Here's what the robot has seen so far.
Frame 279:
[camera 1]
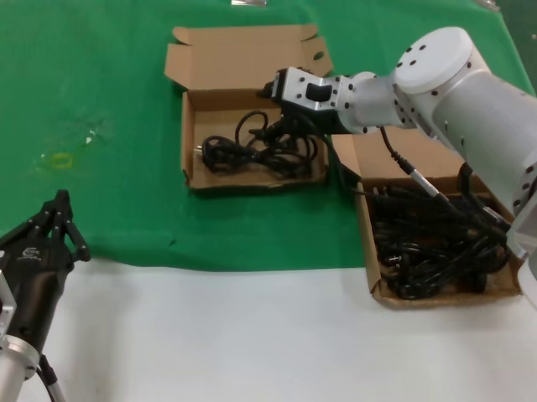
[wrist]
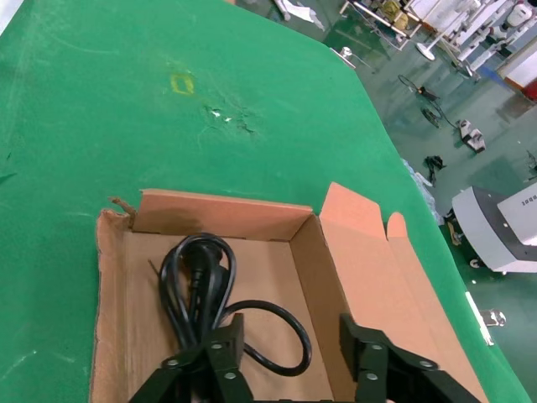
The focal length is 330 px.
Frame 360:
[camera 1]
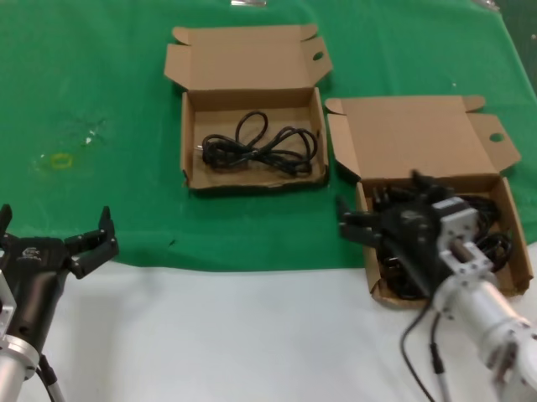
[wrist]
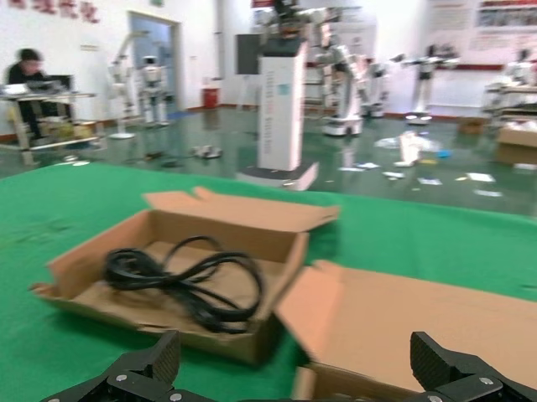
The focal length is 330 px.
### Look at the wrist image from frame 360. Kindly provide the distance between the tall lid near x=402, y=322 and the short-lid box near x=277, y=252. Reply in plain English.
Just about 19.2 cm.

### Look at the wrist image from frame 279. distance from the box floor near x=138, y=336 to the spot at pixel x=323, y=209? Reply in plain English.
21.6 cm

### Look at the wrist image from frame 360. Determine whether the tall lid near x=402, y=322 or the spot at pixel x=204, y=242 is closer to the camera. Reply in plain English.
Pretty sure it's the tall lid near x=402, y=322.

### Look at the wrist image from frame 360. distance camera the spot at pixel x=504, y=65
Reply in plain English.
The camera is 567.4 cm from the spot at pixel x=504, y=65.

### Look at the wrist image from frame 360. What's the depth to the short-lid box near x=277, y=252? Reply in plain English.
Depth: 46.5 cm.

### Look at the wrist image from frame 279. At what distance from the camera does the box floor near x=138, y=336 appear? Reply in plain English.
About 25.1 cm from the camera.

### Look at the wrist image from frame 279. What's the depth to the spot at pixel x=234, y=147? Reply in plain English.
Somewhere near 43.0 cm.

